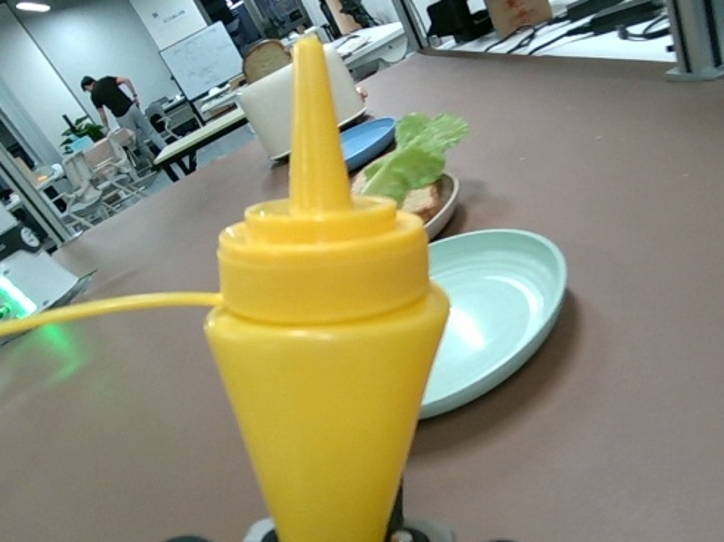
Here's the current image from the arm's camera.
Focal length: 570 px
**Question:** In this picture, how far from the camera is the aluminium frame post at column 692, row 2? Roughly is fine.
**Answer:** 21 in

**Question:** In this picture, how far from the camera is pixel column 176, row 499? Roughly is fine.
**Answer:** 15 in

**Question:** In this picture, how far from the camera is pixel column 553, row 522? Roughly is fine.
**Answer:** 10 in

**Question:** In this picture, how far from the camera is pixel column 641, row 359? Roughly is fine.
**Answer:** 12 in

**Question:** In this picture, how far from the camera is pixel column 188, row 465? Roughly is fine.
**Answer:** 17 in

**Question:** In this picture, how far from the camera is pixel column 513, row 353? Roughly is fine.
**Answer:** 12 in

